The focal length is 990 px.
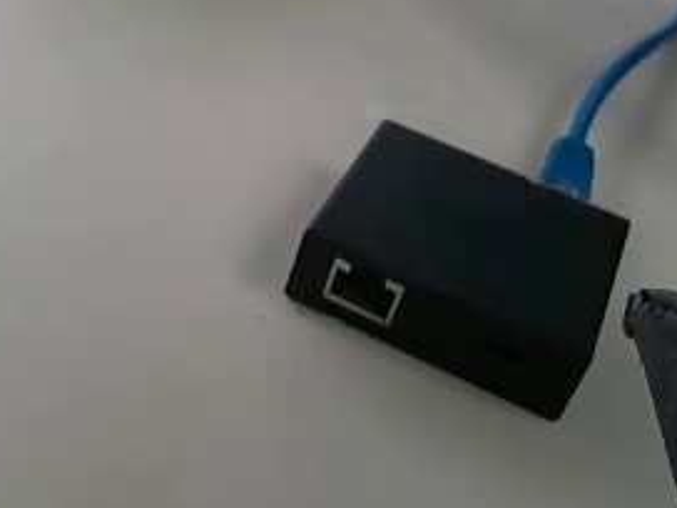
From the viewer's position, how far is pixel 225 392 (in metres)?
0.163

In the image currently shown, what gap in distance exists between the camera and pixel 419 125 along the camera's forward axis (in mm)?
239

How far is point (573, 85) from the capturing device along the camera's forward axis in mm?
272

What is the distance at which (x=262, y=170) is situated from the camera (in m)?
0.210

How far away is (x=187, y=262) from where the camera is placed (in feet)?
0.596

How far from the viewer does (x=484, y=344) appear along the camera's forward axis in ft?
0.596

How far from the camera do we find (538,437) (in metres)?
0.181

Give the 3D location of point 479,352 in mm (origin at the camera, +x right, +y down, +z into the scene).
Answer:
(25, 18, 183)

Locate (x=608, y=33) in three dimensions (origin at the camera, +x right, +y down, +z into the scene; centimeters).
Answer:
(7.9, -6.5, 30.0)

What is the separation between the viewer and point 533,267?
0.188 metres

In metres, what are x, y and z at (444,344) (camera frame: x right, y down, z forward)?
(0.019, 0.017, 0.185)

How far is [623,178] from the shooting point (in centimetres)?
24.7
